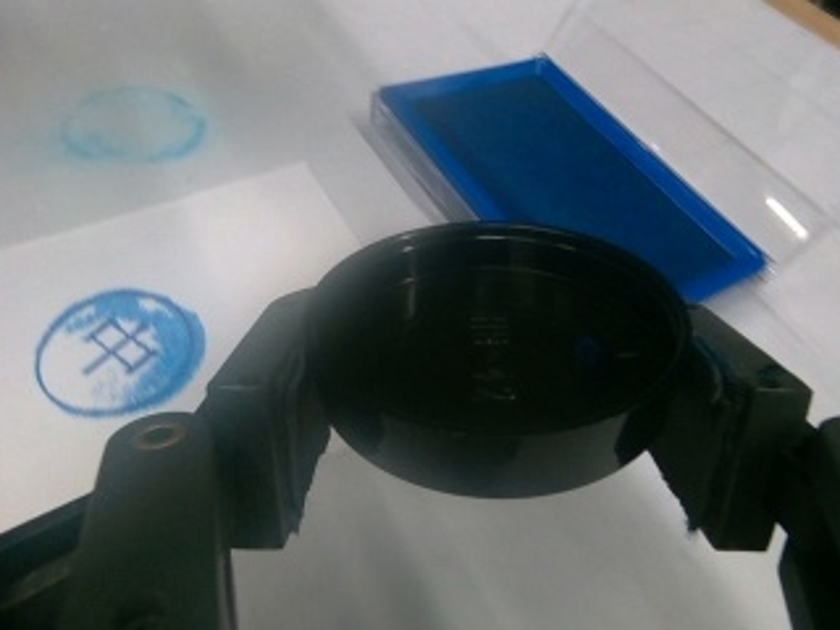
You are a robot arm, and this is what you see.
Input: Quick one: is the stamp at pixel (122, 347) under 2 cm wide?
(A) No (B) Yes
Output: A
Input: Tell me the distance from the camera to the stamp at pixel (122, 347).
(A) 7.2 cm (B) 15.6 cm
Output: B
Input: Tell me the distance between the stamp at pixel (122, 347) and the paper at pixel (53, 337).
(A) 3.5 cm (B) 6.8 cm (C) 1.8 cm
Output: C
